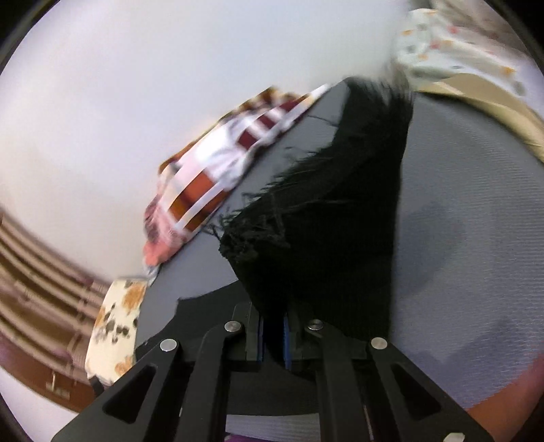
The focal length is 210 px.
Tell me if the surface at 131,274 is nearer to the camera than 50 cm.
no

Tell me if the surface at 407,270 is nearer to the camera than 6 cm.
no

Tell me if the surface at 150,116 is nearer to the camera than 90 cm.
yes

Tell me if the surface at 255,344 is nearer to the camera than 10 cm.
yes

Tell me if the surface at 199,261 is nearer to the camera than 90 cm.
yes

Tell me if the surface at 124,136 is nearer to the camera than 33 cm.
no

